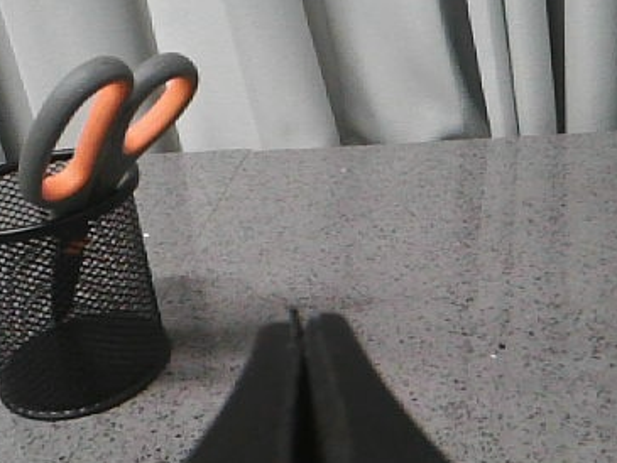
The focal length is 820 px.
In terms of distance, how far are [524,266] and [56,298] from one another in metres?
0.237

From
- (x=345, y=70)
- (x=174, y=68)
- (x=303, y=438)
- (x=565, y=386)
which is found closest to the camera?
(x=303, y=438)

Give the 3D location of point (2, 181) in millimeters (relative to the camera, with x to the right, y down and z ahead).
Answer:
(-147, -24, 398)

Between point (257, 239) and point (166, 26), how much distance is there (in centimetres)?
21.1

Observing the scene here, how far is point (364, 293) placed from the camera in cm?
43.8

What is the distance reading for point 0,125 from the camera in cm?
70.7

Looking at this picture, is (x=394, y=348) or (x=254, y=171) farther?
(x=254, y=171)

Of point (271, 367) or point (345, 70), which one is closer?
point (271, 367)

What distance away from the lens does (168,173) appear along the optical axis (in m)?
0.618

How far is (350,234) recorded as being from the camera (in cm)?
49.7

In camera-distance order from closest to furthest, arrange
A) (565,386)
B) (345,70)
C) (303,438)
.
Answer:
(303,438) < (565,386) < (345,70)

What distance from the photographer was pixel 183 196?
1.895 feet

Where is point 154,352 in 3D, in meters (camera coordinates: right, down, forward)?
(-0.072, 0.056, 0.397)

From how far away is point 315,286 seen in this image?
0.450 metres

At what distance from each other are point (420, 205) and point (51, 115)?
281 mm

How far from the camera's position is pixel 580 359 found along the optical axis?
368mm

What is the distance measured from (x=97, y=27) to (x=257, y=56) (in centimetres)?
13.1

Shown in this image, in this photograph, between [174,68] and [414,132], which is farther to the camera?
[414,132]

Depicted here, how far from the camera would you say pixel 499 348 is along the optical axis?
1.251ft

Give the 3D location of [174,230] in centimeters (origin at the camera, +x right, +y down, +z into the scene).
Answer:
(-8.6, -0.1, 53.2)

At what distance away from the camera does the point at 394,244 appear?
48.0 cm

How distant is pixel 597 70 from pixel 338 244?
0.797 feet

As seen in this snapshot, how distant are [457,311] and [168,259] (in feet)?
0.595
